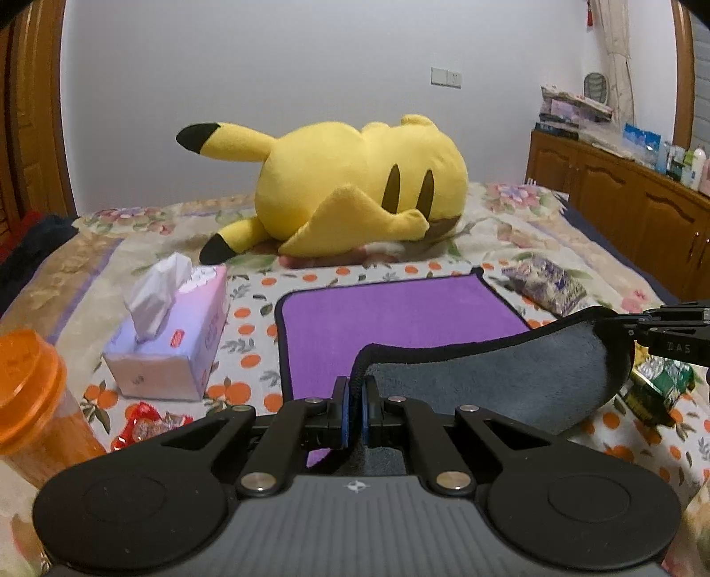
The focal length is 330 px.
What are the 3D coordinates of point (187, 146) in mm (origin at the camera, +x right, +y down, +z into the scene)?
(-285, -269, 448)

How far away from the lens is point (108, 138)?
1133 millimetres

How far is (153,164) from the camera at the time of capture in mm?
1295

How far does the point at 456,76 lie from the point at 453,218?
4.375ft

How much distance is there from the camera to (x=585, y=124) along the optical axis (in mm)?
1220

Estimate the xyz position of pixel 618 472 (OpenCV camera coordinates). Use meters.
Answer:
(0.058, 0.037, 0.050)

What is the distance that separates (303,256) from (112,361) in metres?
0.345

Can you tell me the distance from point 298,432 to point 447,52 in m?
1.848

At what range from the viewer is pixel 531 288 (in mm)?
435

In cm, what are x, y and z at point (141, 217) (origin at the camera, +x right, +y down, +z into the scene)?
(-54.0, -22.5, 67.0)

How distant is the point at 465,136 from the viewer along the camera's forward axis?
1.557 m

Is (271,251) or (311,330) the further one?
(271,251)

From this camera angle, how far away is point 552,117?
1.413 metres

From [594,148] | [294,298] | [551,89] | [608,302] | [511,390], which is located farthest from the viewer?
[551,89]

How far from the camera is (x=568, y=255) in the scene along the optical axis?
2.053 feet

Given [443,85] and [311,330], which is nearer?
[311,330]

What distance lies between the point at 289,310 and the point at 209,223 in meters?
0.439

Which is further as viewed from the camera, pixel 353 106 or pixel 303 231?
pixel 353 106

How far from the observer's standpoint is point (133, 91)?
1047 mm

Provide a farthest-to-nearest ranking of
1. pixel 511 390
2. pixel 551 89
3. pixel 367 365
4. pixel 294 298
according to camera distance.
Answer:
pixel 551 89 → pixel 294 298 → pixel 511 390 → pixel 367 365

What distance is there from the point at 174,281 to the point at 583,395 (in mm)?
378

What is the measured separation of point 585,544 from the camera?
0.034 m

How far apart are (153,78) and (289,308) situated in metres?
1.546
